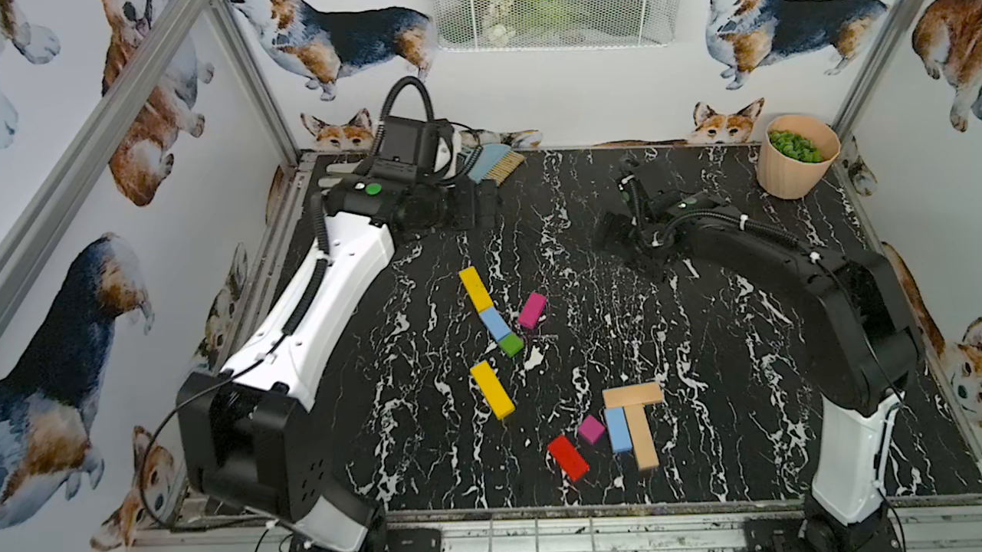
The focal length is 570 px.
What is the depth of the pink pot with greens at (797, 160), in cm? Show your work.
True span ≈ 17.0 cm
Endpoints: (785, 201), (809, 118)
Span in pixels = √((809 − 785)² + (201 − 118)²) = 86 px
Depth = focal length × true span / span in pixels = 570 × 17.0 / 86 = 112.7 cm
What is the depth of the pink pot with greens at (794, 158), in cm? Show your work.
True span ≈ 12.5 cm
Endpoints: (760, 148), (828, 167)
Span in pixels = √((828 − 760)² + (167 − 148)²) = 71 px
Depth = focal length × true span / span in pixels = 570 × 12.5 / 71 = 100.4 cm
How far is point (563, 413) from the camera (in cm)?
87.9
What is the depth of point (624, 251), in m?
0.866
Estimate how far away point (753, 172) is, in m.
1.203
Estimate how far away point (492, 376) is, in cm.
91.2
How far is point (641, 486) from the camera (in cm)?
81.4
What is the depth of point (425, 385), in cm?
91.4
